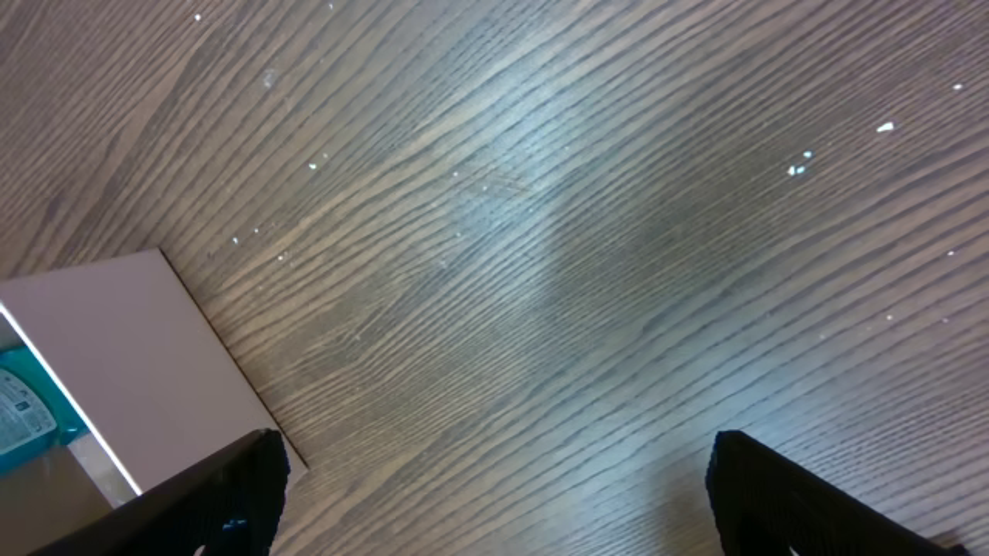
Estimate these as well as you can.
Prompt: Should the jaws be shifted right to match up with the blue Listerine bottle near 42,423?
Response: no

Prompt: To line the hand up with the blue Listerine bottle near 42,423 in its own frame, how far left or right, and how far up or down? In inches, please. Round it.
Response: 12 in left and 6 in down

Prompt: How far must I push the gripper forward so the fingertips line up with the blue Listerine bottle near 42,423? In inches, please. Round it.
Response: roughly 7 in

